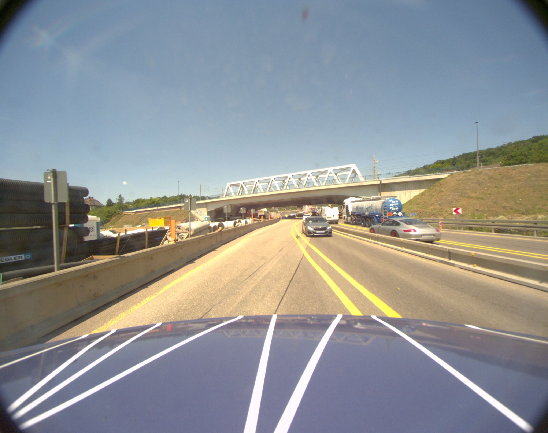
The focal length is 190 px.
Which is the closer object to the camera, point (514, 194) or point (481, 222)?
point (481, 222)

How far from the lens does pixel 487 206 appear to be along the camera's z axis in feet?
76.0

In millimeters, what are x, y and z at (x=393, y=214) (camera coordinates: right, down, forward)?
(10444, -389, 16935)

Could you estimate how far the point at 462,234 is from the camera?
13.2m

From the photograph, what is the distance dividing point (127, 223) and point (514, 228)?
85.1 m

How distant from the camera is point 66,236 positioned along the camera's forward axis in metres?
6.19

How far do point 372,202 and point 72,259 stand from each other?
22.5 metres

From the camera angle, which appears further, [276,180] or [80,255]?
[276,180]

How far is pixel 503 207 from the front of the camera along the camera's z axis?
73.4 ft

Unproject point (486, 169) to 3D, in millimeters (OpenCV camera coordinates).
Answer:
(33158, -7624, 30137)

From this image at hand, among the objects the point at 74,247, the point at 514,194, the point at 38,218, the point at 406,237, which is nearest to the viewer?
the point at 38,218

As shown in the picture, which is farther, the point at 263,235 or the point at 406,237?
the point at 263,235

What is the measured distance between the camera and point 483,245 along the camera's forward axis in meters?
9.13

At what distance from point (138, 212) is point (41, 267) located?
8376cm

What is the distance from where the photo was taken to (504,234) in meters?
13.0

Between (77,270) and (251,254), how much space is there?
217 inches

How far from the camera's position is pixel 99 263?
619cm

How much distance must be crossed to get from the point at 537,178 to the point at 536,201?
664cm

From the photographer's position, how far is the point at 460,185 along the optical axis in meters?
28.5

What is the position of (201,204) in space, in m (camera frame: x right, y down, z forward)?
(-24.31, -4.78, 63.78)

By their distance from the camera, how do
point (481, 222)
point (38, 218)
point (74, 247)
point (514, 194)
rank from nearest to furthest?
point (38, 218), point (74, 247), point (481, 222), point (514, 194)

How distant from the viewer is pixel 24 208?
526 centimetres

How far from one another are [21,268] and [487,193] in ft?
132
